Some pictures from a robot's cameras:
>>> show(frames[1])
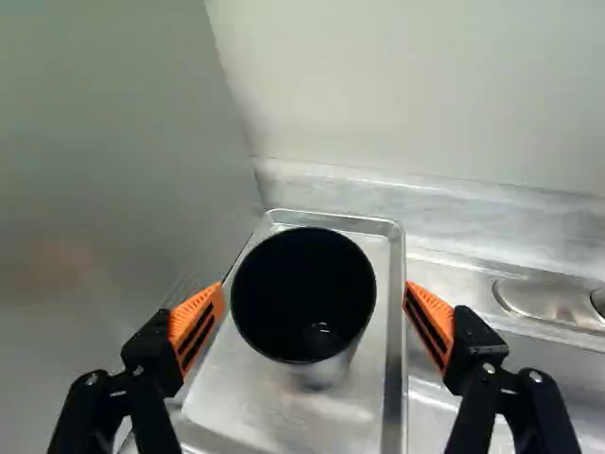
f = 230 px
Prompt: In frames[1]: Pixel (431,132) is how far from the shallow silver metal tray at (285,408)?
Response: 354 mm

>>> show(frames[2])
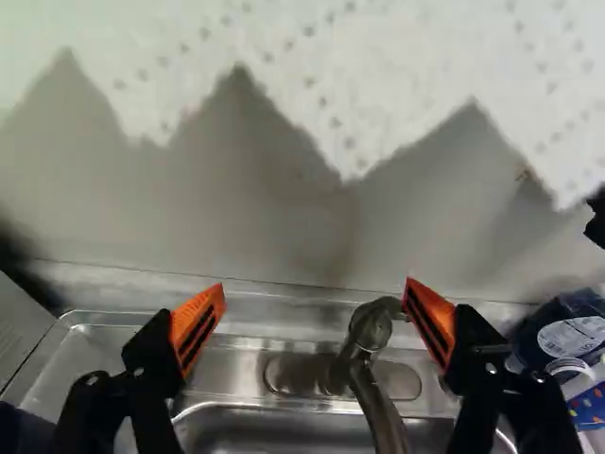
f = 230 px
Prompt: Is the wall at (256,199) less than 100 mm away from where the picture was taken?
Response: No

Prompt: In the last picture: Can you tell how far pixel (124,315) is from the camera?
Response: 391 mm

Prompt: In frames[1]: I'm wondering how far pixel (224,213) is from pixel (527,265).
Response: 429 mm

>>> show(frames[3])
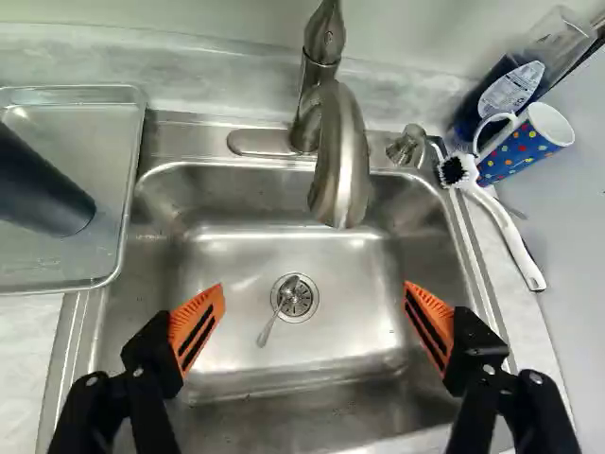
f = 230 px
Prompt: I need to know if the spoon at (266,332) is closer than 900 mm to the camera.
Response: Yes

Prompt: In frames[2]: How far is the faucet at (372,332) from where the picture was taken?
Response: 251 mm

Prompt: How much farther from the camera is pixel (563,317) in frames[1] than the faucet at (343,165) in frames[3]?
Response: 95 mm

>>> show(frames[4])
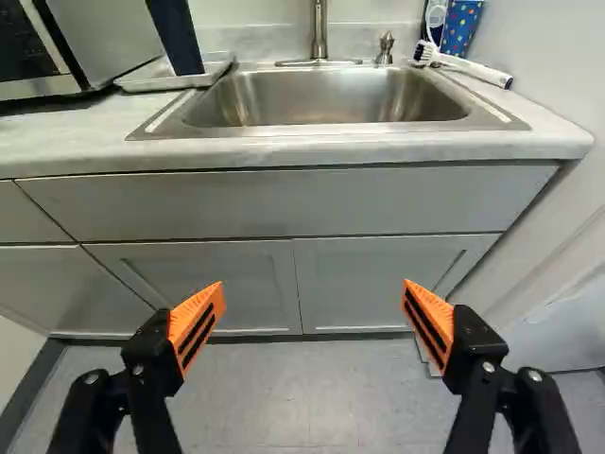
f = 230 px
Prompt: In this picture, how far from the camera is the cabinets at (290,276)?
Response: 615 mm

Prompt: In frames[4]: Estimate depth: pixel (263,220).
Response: 438 mm

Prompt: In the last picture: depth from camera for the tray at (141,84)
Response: 497 mm

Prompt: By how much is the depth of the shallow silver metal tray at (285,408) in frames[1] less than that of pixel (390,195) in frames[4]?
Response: 171 mm

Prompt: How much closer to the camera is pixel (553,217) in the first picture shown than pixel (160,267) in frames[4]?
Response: 272 mm

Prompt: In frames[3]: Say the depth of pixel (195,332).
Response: 141 mm

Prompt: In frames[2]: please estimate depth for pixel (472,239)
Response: 310 mm

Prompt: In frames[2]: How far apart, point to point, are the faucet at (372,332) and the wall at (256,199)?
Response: 204 mm

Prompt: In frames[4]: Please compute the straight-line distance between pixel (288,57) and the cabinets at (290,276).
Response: 690 mm

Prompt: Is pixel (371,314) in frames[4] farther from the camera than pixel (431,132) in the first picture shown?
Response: Yes

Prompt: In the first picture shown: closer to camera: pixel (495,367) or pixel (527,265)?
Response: Pixel (495,367)

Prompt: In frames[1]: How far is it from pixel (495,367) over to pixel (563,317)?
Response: 268 mm

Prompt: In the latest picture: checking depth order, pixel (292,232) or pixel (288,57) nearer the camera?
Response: Pixel (292,232)

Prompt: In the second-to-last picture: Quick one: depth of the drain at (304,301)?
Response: 534 mm

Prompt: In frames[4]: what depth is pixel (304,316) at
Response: 815 mm

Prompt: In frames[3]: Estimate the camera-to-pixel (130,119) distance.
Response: 360 mm

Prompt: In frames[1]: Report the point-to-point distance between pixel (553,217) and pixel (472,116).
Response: 173 mm

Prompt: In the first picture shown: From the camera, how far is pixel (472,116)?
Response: 255 mm

